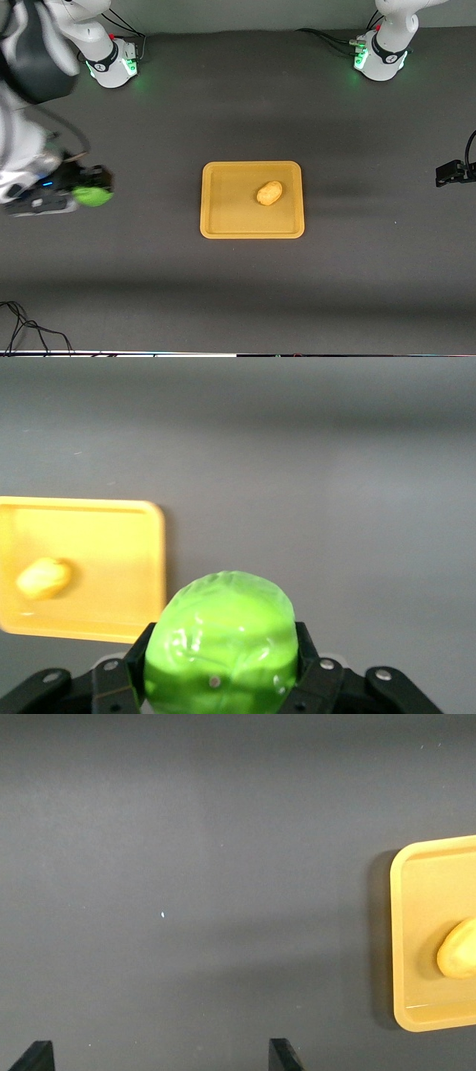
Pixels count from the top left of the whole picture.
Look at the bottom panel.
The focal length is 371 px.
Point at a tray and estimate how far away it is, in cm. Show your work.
Pixel: (422, 901)
Edge pixels: (439, 840), (439, 1028)
Span in the image = 1028 - 840 = 188 px
Physical span: about 26.4 cm
Depth = focal length * physical span / span in the image = 371 * 26.4 / 188 = 52.1 cm
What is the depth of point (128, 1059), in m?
0.541
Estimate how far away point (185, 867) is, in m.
0.495
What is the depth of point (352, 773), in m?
0.481
